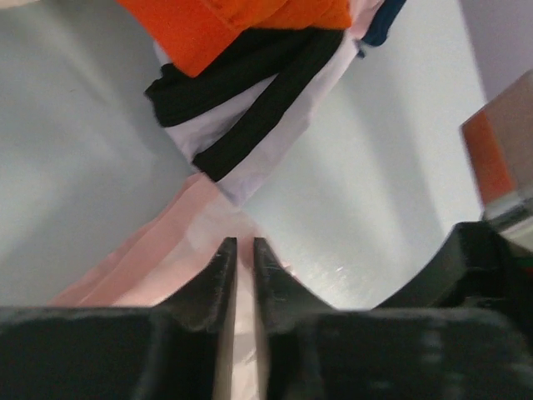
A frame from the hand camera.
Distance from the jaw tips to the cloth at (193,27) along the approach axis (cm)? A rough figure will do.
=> 7 cm
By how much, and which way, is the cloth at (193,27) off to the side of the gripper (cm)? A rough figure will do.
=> Left by 2 cm
